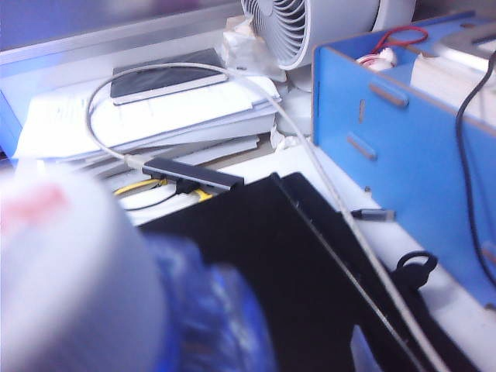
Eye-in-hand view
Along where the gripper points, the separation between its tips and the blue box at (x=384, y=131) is 21.6 cm.
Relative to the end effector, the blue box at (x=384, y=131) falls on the right.
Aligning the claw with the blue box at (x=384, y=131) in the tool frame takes 11.5 cm right and 3.5 cm down.
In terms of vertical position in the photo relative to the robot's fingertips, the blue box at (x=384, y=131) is further up.
